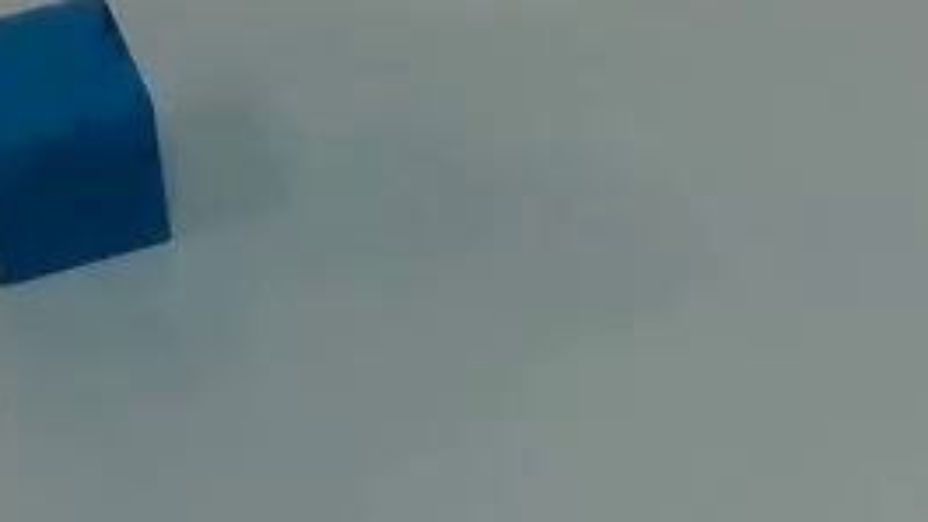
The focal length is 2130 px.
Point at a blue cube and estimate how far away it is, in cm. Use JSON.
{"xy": [47, 138], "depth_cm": 53.5}
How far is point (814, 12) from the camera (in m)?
0.629
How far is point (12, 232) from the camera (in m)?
0.555
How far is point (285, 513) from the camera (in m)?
0.516
